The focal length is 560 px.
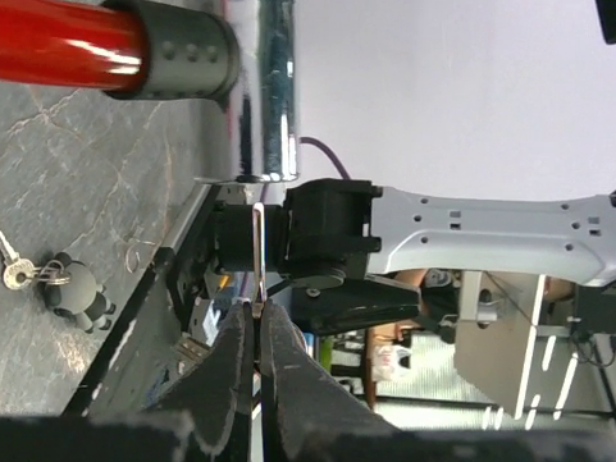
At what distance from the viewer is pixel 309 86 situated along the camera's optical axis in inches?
29.10

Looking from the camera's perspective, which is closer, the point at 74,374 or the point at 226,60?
the point at 226,60

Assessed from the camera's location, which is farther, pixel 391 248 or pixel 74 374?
pixel 391 248

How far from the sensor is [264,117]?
0.379 ft

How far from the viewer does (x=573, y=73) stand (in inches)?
26.98

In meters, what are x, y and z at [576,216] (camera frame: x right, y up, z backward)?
(0.211, 0.011, -0.454)

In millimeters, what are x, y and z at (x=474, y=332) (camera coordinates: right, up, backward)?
(335, -206, -1148)

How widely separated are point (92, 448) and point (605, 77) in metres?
0.771

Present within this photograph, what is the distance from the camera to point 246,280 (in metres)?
0.606

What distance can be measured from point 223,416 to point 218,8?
79 mm

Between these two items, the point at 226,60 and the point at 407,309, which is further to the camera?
the point at 407,309

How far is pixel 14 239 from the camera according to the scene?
0.249 metres

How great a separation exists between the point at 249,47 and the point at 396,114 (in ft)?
2.157

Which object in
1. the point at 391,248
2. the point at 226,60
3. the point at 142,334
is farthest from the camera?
the point at 391,248

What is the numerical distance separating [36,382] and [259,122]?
0.716 feet

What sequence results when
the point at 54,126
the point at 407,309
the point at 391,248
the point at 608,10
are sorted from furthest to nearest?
the point at 407,309 > the point at 391,248 > the point at 54,126 > the point at 608,10

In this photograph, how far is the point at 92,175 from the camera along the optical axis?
0.317 m

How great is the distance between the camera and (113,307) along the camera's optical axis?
0.312 meters

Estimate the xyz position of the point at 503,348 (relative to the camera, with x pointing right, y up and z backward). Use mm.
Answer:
(377, -229, -1096)

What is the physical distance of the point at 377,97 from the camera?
2.414 ft

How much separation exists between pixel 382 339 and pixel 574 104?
9.200 ft

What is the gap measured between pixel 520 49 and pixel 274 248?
40.9 centimetres

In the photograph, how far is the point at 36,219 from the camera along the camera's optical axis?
265 millimetres
